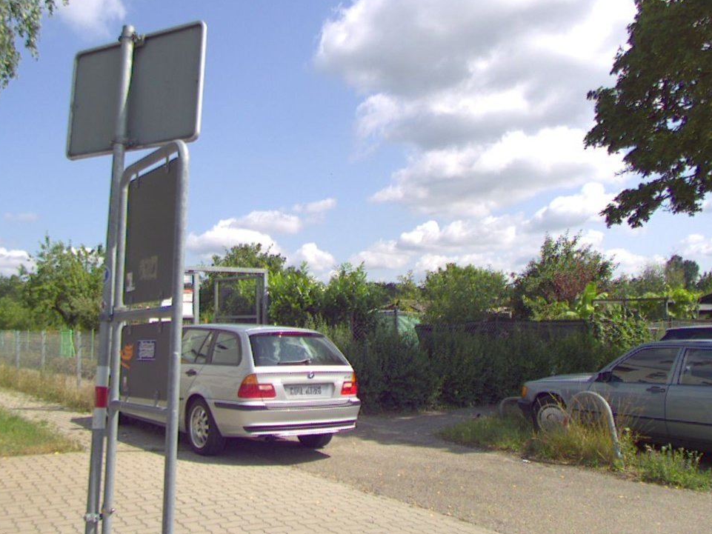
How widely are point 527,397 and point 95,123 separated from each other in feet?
25.8

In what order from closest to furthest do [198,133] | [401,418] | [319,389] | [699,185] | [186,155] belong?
1. [186,155]
2. [198,133]
3. [319,389]
4. [401,418]
5. [699,185]

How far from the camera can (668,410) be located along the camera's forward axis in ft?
28.5

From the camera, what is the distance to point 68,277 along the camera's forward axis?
3301cm

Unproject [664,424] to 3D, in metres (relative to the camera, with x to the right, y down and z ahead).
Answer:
(3.45, 1.74, 8.77)

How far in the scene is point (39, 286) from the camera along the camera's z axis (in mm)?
32333

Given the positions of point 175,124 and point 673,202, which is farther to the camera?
point 673,202

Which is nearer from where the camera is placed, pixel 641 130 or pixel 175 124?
pixel 175 124

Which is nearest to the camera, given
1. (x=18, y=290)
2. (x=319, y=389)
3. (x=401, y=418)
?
(x=319, y=389)

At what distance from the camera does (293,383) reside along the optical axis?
759 cm

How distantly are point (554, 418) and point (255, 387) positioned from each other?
362 centimetres

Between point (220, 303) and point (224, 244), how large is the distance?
51.6 feet

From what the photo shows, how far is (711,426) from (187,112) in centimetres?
694

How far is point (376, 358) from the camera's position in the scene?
39.3ft

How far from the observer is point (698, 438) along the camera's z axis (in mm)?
8464

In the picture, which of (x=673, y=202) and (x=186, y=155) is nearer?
(x=186, y=155)

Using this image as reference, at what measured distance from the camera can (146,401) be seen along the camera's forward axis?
29.5 feet

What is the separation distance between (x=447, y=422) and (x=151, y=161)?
8.21m

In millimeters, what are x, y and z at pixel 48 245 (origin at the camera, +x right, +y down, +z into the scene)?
(-14909, -1025, 34184)

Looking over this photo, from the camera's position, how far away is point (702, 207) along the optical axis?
1658 centimetres

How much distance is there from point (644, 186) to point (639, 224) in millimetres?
732

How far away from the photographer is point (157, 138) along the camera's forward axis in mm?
3740

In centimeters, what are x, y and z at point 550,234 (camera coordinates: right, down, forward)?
(814, -131, 3285)
